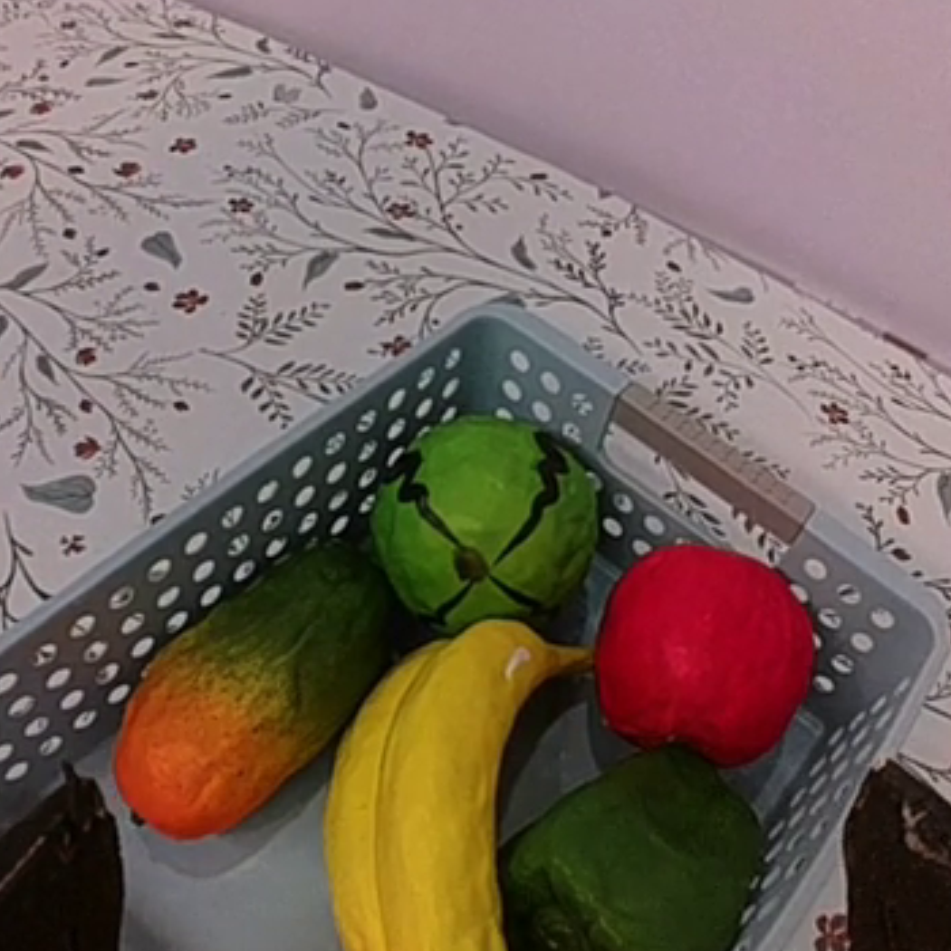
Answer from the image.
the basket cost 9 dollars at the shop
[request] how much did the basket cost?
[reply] 9 dollars
[request] How far does the TCP still need to travel forward to reach the level of the basket near <6, 718>? A rough figure will do.
[reply] around 11 cm
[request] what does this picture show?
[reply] it shows a plastic basket of colorful pretend produce on a floral-patterned surface, seen from above by a gripper camera.
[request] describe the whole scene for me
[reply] a grey-blue plastic basket with round holes holds several fake-looking fruits and vegetables, including a banana, a round red one and a few green ones. it sits on a white surface with a printed pattern of branches, leaves and small red flowers, next to a plain pinkish wall. dark gripper tips poke in at the bottom corners.
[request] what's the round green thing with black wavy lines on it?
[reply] it looks like a fake watermelon.
[request] How far apart sideways are the gripper tips and the basket near <6, 718>, and in what direction? A rough figure will do.
[reply] 14 cm left
